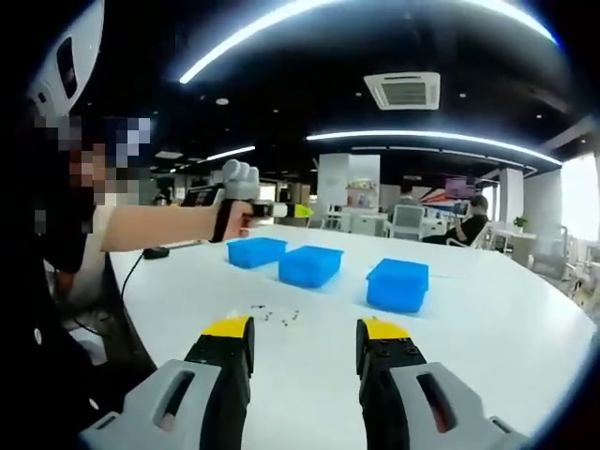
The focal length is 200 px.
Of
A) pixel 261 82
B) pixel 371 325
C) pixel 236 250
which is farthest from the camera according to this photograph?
pixel 261 82

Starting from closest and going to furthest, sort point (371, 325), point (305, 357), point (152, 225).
point (371, 325)
point (305, 357)
point (152, 225)

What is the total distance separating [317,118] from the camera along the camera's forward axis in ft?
9.981

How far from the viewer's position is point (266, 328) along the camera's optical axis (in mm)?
265

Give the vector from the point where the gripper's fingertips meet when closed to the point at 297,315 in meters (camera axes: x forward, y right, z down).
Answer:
(0.183, -0.021, 0.091)

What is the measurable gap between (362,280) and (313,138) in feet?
12.427

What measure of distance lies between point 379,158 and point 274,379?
14.258 feet

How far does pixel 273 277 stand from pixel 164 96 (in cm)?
334.6

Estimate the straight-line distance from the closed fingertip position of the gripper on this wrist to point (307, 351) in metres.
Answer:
0.141

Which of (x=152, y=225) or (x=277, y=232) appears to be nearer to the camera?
(x=152, y=225)

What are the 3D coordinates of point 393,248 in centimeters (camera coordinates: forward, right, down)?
(83.2, 40.6, 9.5)

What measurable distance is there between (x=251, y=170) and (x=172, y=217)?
0.556 ft

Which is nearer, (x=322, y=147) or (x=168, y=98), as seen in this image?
(x=168, y=98)

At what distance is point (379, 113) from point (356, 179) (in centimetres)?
167.2

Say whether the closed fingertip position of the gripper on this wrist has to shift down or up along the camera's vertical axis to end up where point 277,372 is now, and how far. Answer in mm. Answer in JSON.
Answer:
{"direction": "down", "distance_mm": 108}

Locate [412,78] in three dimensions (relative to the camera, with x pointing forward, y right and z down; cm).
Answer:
(141.6, 116.4, -159.6)

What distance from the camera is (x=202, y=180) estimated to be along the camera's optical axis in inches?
171.10

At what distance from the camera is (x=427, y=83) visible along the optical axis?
1.408 meters

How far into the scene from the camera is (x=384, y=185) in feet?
13.534

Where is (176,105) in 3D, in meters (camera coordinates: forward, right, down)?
(2.330, -2.112, -2.044)

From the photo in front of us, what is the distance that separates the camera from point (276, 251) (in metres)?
0.598

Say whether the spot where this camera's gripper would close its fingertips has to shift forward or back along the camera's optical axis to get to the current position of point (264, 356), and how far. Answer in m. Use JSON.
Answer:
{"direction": "forward", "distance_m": 0.076}

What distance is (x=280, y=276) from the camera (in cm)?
45.7

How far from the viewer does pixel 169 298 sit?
295mm

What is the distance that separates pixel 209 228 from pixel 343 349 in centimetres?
28.3

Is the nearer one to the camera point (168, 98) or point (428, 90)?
point (428, 90)

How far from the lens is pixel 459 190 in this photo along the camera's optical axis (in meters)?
2.382
